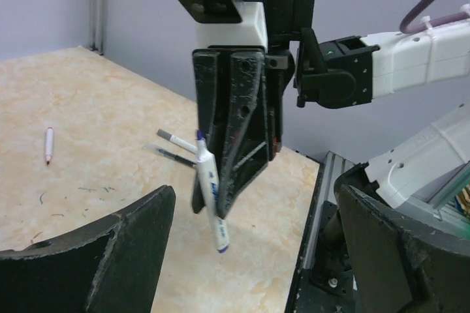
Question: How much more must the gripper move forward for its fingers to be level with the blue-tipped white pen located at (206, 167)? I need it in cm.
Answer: Still 3.6 centimetres.

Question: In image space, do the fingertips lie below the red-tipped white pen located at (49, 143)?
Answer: Yes.

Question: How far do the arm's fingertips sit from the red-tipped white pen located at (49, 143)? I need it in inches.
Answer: roughly 17.6 inches

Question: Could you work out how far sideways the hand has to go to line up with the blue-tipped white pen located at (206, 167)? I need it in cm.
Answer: Estimate: 3.4 centimetres left.

